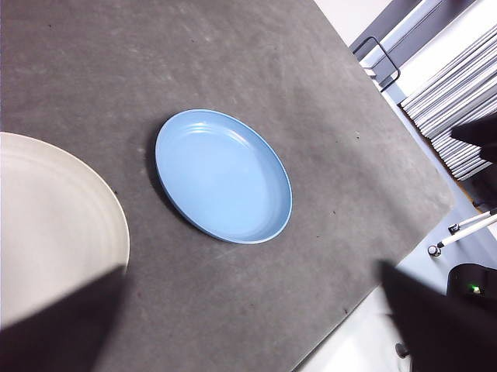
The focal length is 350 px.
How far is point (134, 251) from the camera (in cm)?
34.9
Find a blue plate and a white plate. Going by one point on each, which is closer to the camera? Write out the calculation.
Blue plate: at (224, 174), depth ≈ 46.5 cm
White plate: at (54, 225), depth ≈ 31.9 cm
Comparison: 31.9 < 46.5
Closer to the camera: white plate
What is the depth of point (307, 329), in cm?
42.3
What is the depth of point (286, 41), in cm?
80.7
